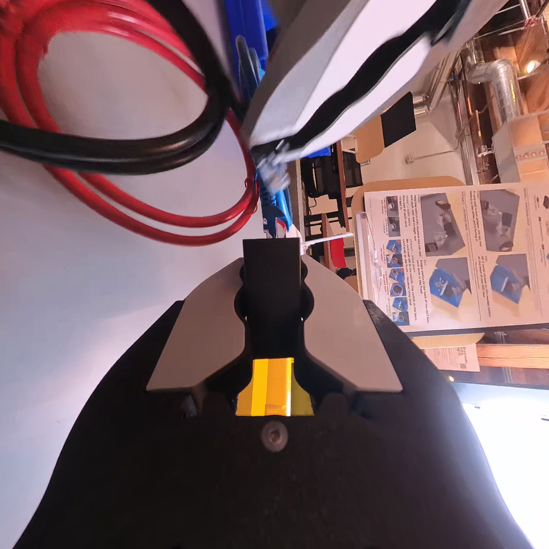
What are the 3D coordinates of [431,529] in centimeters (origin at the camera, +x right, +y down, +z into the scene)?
(2.6, 4.2, 3.8)

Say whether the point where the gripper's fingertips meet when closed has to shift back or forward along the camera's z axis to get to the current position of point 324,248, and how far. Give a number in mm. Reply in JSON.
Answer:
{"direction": "forward", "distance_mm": 1617}

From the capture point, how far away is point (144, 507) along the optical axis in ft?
0.132

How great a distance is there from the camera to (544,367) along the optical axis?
2.085 meters

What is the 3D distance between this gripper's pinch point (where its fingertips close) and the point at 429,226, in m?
0.452

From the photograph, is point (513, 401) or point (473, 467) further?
point (513, 401)

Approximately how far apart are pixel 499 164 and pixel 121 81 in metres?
4.065

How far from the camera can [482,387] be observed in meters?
0.476

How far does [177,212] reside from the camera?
0.189m

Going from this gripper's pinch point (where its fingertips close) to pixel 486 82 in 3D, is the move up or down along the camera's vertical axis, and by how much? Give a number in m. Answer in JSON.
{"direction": "up", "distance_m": 2.741}

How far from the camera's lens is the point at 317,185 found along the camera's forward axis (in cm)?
277.1

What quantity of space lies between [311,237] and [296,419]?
1.909 m

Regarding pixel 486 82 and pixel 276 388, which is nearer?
pixel 276 388

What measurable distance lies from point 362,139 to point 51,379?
2.393m

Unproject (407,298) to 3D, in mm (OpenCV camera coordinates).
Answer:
(261, 46, 452)

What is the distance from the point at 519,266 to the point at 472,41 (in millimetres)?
4966

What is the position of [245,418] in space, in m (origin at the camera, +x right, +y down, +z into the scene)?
(-0.007, 0.033, 0.052)

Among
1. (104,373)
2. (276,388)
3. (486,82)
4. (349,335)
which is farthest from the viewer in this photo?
(486,82)

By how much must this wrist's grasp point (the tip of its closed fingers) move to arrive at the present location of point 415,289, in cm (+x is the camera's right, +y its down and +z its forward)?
(27.7, 3.8, 30.9)

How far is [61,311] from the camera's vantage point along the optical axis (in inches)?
4.30

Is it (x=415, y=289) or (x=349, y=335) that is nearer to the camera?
(x=349, y=335)

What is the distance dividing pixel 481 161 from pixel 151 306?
4.582 meters

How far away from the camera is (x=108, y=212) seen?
0.099 metres

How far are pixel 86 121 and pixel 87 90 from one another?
0.062 ft

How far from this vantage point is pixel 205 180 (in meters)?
0.230

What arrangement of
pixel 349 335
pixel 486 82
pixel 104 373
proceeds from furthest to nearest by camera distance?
pixel 486 82 → pixel 104 373 → pixel 349 335

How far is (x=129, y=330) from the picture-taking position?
5.50 inches
